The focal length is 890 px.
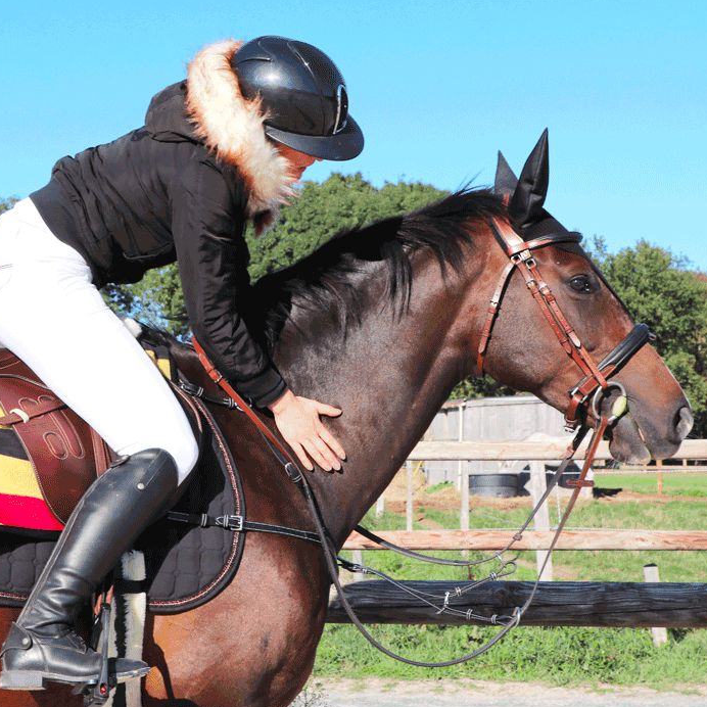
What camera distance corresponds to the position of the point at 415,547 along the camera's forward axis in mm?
6395

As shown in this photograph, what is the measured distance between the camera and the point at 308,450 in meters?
2.90

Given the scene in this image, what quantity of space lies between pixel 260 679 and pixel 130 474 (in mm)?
724

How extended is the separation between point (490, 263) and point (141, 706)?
1.83 metres

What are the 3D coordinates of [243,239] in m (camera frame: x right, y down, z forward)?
(-0.35, -0.37, 2.87)

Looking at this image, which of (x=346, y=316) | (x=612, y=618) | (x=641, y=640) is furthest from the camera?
(x=641, y=640)

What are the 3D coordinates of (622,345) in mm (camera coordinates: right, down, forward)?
(924, -26, 3075)

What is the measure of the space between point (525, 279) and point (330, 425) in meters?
0.84

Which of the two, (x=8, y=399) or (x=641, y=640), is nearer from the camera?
(x=8, y=399)

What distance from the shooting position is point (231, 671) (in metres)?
2.54

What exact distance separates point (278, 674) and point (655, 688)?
5473mm

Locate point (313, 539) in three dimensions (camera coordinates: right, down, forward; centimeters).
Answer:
(-13, 59, 281)

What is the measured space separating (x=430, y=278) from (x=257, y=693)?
148 centimetres

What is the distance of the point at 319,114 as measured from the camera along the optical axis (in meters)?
2.77

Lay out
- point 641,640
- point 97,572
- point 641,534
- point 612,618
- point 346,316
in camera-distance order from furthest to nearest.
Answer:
point 641,640 → point 641,534 → point 612,618 → point 346,316 → point 97,572

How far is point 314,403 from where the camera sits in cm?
293

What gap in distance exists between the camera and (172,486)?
2.45 meters

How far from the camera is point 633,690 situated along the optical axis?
23.3 feet

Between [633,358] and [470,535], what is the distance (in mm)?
3499

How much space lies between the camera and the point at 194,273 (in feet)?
8.52

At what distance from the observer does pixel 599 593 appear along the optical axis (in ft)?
15.7

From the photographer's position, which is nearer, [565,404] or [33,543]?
[33,543]

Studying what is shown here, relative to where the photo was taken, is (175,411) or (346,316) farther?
(346,316)
